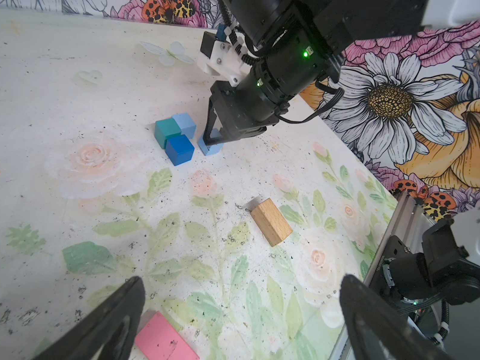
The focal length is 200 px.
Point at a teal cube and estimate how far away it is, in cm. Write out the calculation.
Position in the image: (167, 129)
Edges: (155, 138), (176, 123)
Size in pixels = √((176 − 155)² + (138 − 123)²) = 26 px
Actual size ≈ 3.9 cm
Depth = focal length × actual size / size in pixels = 200 × 3.9 / 26 = 30.0 cm
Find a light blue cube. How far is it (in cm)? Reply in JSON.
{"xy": [213, 149], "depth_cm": 35.1}
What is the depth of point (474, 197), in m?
0.49
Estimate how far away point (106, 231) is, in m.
0.23
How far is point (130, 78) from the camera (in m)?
0.38
